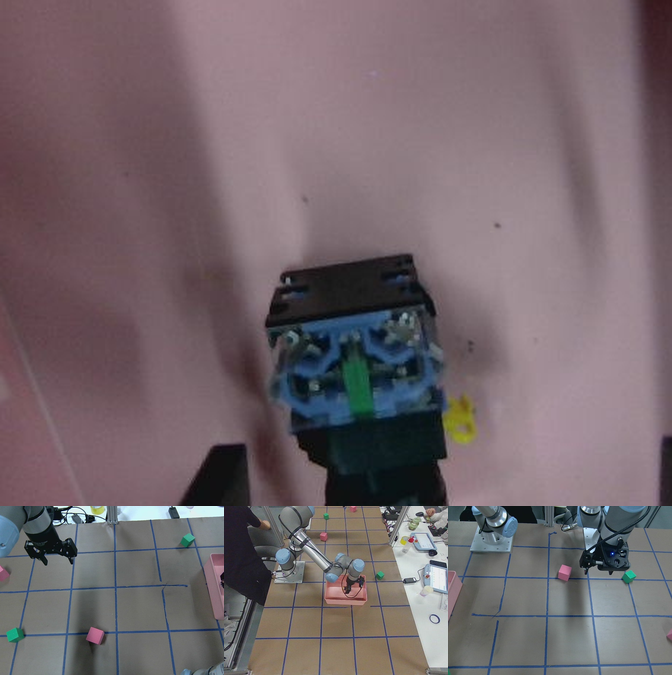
<question>how far left right up down to get on the button at (357, 382)
(Unit: centimeters)</question>
<answer>It needs 2.0cm to the left and 2.5cm up.</answer>
<question>distance from camera to the button at (357, 382), in centimeters?</question>
<answer>The depth is 13.9cm.</answer>
